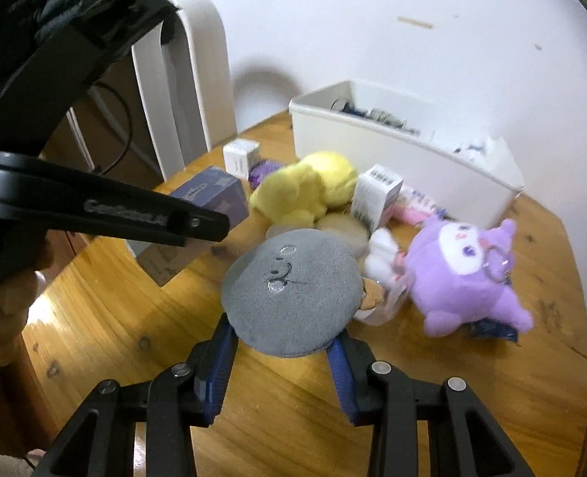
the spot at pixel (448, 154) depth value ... 0.220 m
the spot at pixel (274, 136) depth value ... 0.406 m
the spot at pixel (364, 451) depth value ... 0.121 m
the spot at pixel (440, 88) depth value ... 0.344 m
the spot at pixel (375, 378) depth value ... 0.067 m
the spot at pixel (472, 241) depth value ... 0.157 m
